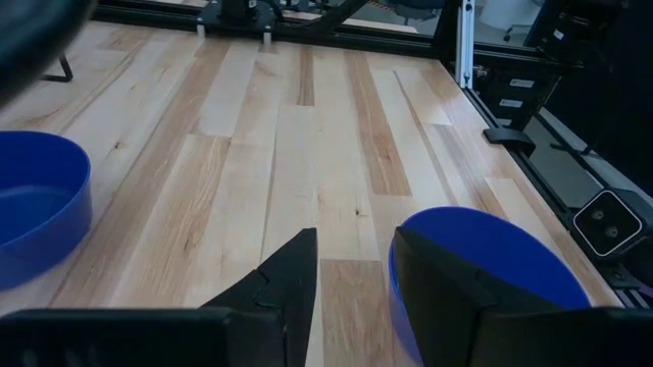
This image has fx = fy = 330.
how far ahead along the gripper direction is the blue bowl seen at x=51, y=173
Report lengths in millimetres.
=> 145 millimeters
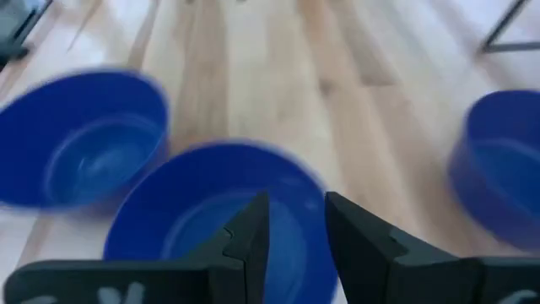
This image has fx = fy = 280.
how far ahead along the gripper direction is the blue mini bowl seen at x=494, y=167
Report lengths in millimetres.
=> 95 millimeters
